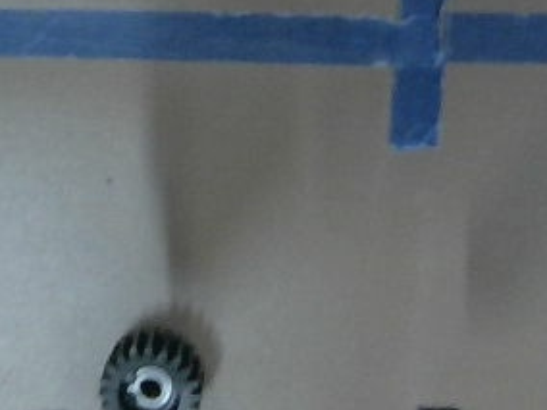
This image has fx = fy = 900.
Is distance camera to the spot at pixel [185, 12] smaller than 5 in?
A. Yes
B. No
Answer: B
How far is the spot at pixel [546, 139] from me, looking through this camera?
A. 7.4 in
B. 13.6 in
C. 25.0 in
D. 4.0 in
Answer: A
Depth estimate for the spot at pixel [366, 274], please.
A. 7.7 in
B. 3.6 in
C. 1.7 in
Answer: A
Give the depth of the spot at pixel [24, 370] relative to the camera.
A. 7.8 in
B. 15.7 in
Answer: A
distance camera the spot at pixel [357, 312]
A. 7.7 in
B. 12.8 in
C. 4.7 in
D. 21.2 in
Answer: A
